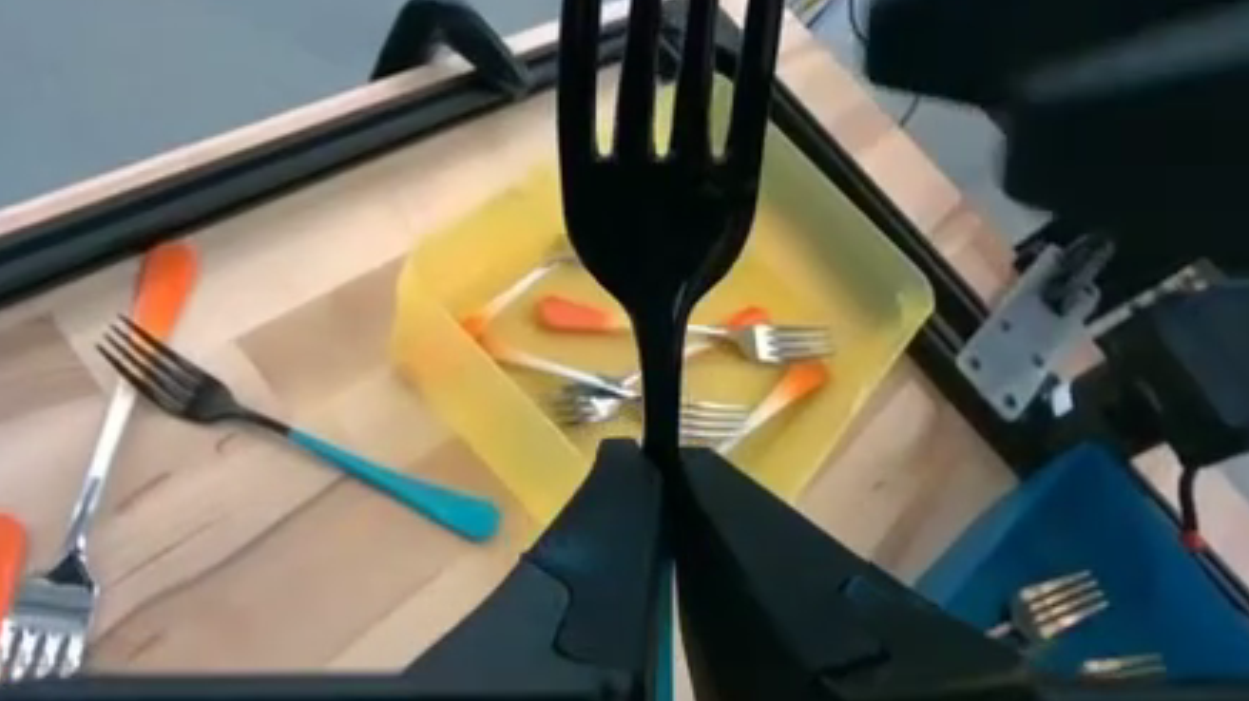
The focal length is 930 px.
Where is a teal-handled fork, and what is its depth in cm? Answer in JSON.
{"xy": [178, 386], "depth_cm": 36.5}
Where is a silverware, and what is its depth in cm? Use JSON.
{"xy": [1059, 602], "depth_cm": 50.4}
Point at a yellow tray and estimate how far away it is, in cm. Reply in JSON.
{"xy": [822, 272], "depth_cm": 54.9}
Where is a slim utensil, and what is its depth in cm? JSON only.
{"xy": [44, 631], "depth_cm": 30.4}
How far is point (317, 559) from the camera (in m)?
0.358
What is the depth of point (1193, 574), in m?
0.492
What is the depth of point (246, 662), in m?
0.328
